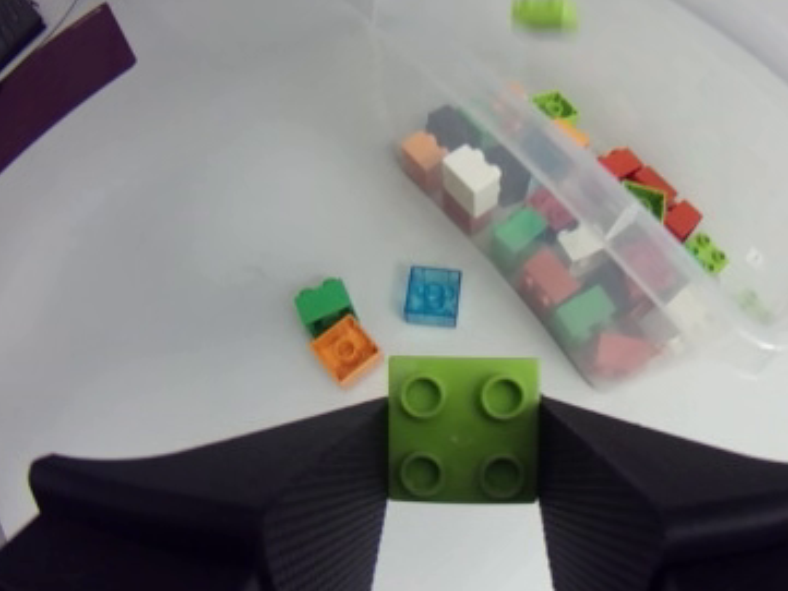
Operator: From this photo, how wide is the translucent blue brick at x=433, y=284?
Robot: About 0.032 meters
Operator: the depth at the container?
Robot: About 0.276 meters
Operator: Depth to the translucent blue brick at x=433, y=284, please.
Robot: About 0.304 meters
